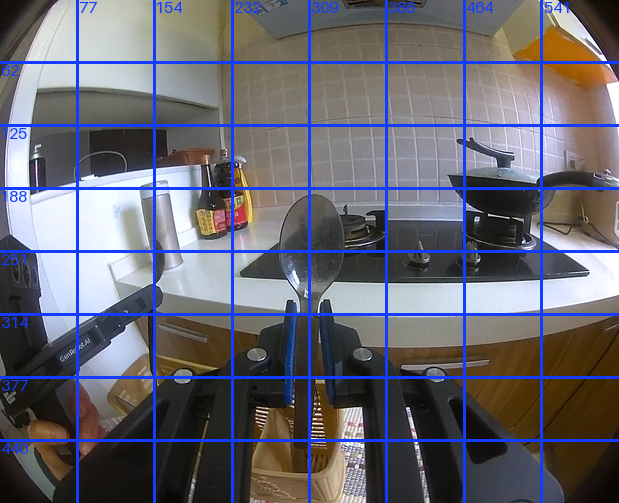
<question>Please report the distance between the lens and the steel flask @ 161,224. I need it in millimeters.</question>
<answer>about 437mm</answer>
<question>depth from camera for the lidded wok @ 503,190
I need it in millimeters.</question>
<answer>about 346mm</answer>
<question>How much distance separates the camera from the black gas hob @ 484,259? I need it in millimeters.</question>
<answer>about 360mm</answer>
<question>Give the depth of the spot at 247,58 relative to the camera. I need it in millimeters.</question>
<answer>about 716mm</answer>
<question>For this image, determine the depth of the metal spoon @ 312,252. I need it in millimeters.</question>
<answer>about 130mm</answer>
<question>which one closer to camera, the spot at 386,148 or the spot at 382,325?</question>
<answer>the spot at 382,325</answer>
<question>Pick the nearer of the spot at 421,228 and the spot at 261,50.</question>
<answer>the spot at 421,228</answer>
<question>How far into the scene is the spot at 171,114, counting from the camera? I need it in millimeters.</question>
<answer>about 715mm</answer>
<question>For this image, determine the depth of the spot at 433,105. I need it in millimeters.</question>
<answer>about 621mm</answer>
